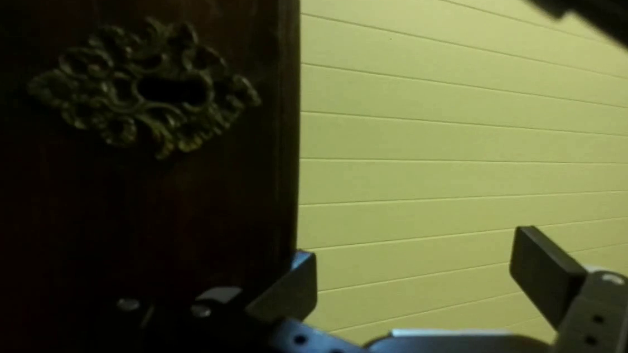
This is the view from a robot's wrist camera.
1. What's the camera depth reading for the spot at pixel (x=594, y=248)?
Looks like 111.6 cm.
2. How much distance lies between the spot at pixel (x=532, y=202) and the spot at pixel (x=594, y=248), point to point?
Roughly 31.4 cm.
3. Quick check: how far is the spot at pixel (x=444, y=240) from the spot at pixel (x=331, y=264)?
I get 27.7 cm.
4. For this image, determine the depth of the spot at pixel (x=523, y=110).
I'd say 94.6 cm.
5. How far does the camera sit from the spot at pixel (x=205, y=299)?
About 11.0 cm from the camera.
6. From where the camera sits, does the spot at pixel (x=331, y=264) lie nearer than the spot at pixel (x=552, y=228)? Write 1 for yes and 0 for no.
1
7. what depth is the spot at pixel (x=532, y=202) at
It's roughly 98.5 cm from the lens.
